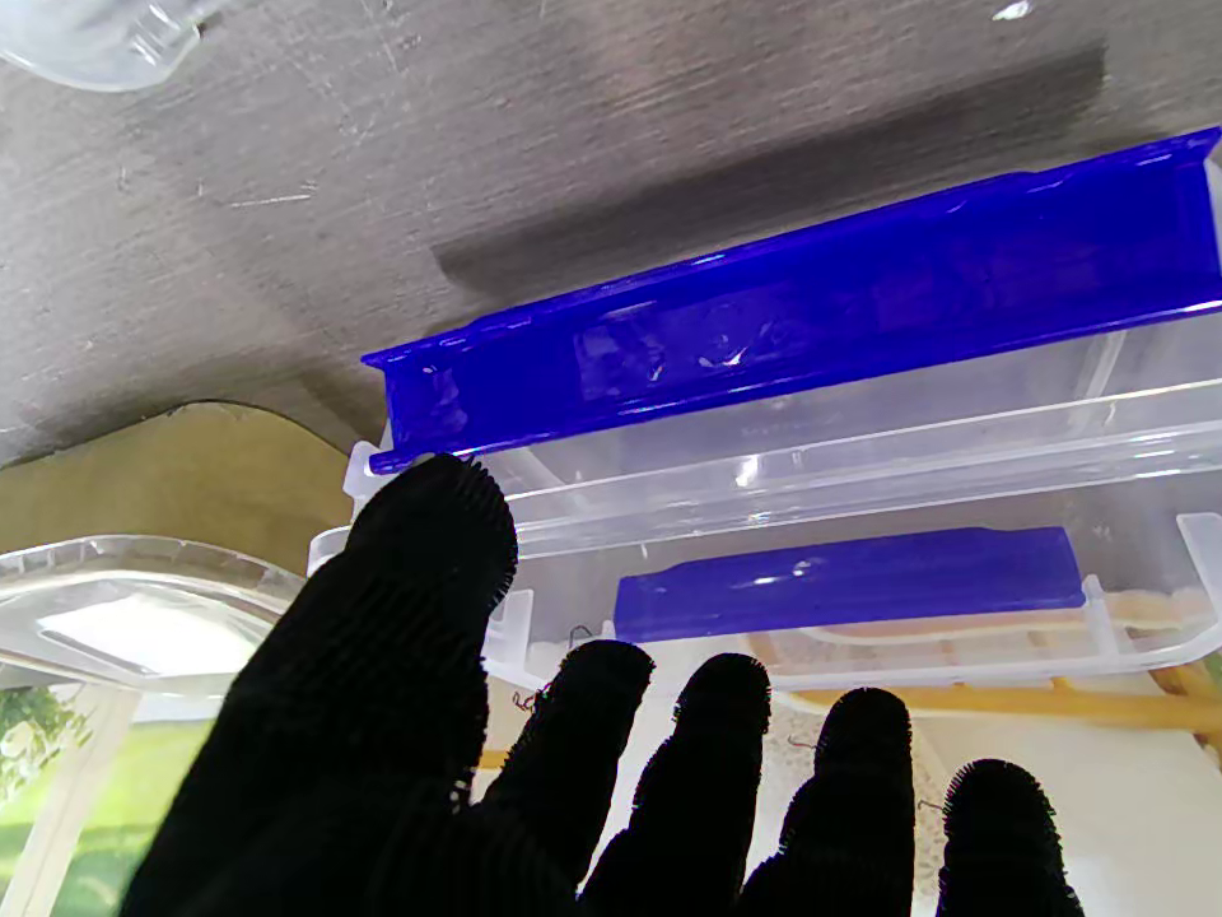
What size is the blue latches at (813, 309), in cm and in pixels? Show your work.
Physical span ≈ 13.9 cm
Endpoints: (388, 405), (1212, 221)
Apparent span = √((1212 − 388)² + (405 − 221)²) = 844 px
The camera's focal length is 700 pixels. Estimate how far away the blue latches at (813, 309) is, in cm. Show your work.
Depth = focal length × physical span / apparent span = 700 × 13.9 / 844 = 11.5 cm
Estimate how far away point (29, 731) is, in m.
0.575
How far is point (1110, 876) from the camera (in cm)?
24.9
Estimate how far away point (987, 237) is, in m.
0.105
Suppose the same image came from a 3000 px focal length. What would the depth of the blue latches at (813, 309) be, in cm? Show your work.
Depth = focal length × physical span / apparent span = 3000 × 13.9 / 844 = 49.4 cm
